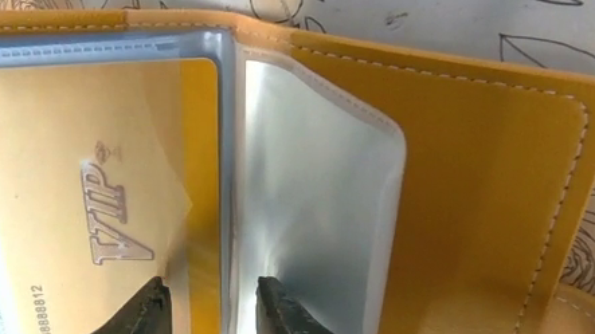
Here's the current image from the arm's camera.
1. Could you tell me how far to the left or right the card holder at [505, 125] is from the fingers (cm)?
I'd say 5.1 cm right.
